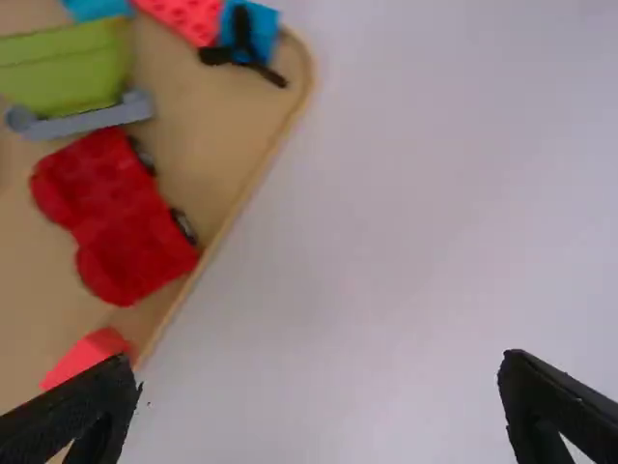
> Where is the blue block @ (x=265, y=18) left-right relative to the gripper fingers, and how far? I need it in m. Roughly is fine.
left 0.03 metres
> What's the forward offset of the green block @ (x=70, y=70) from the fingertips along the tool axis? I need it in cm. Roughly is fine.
approx. 12 centimetres
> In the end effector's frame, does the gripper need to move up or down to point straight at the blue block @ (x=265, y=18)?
up
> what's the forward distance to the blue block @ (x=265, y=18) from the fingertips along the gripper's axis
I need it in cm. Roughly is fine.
approx. 17 centimetres
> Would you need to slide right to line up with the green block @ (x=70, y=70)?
nope
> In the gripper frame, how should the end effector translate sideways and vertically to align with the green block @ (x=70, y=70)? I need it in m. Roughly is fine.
left 0.12 metres; up 0.07 metres
